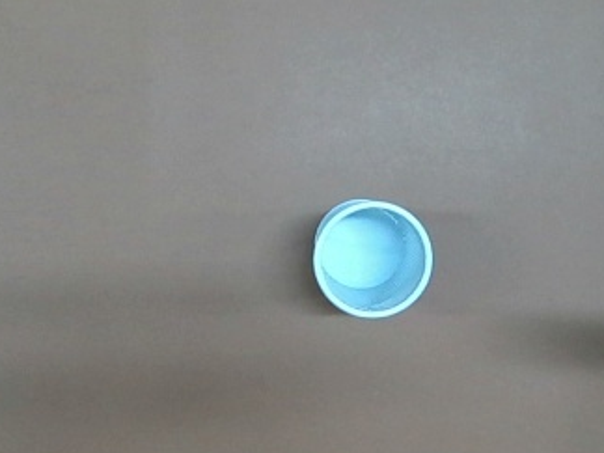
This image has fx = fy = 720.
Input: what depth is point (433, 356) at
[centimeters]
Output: 65 cm.
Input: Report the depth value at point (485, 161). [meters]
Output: Around 0.64 m.
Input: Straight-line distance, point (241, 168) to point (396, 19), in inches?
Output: I get 7 in.
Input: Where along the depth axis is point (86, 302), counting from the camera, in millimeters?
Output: Somewhere near 649 mm.
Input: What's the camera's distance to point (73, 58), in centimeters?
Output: About 63 cm.
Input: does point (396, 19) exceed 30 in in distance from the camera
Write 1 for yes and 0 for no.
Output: 0
